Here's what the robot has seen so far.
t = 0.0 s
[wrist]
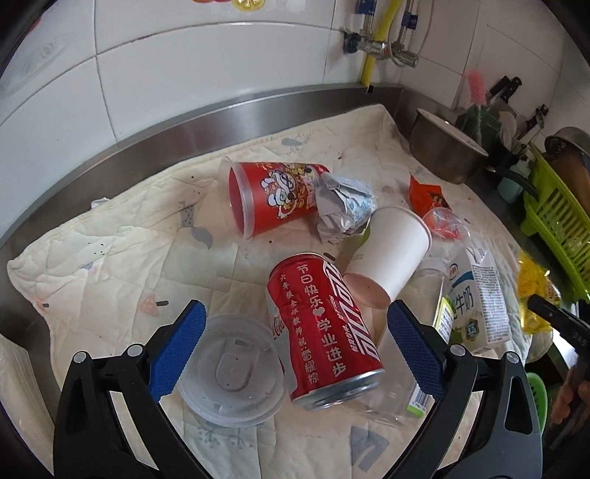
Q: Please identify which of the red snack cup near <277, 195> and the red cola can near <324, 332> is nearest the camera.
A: the red cola can
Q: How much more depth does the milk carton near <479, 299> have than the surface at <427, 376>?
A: 0.091 m
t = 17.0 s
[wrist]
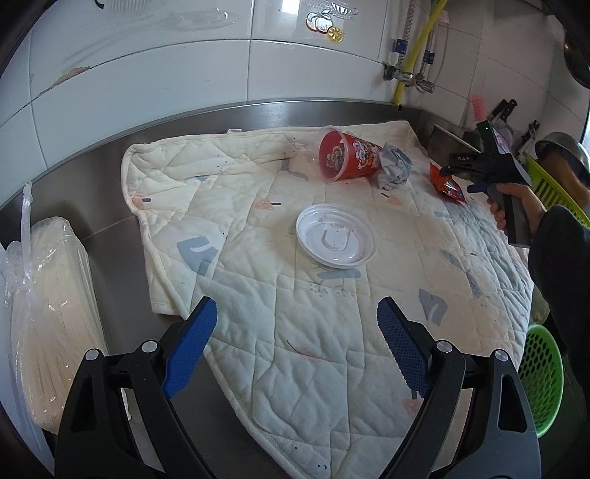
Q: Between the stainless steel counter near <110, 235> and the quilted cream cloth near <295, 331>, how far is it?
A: 0.280 m
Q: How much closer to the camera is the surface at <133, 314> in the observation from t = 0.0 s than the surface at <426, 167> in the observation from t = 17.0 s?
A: 0.310 m
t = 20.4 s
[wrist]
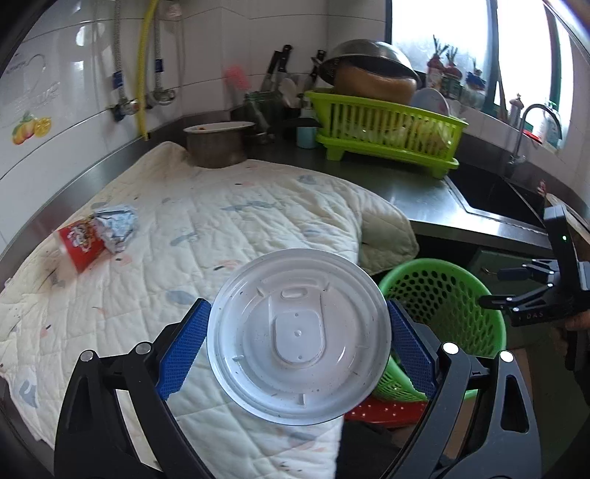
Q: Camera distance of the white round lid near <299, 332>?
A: 0.108 m
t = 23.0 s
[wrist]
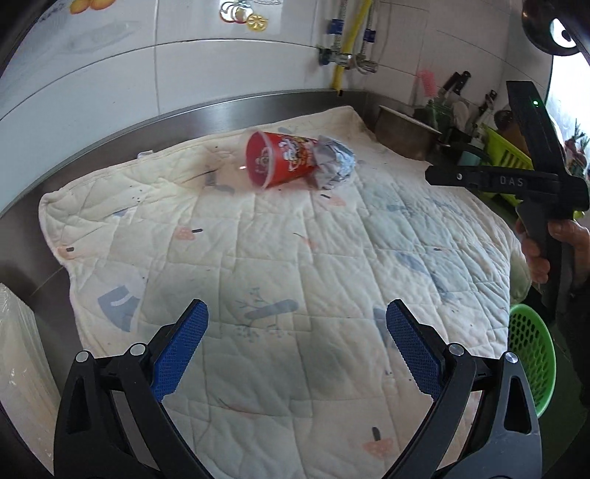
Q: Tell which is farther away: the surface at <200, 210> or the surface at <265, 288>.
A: the surface at <200, 210>
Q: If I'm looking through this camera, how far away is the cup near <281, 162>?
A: 0.282 m
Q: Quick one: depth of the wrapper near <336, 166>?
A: 0.295 m
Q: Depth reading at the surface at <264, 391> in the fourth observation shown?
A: 0.142 m
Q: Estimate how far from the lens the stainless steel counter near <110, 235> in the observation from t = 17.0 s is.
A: 0.240 m
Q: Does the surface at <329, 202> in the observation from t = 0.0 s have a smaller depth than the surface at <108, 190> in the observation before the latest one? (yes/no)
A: yes
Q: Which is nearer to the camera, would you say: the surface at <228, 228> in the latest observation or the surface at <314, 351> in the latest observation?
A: the surface at <314, 351> in the latest observation
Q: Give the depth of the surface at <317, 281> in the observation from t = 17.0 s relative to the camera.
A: 0.224 m
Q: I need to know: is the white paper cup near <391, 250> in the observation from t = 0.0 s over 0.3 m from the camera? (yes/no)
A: no
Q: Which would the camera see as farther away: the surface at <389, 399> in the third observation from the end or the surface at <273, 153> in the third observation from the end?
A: the surface at <273, 153> in the third observation from the end
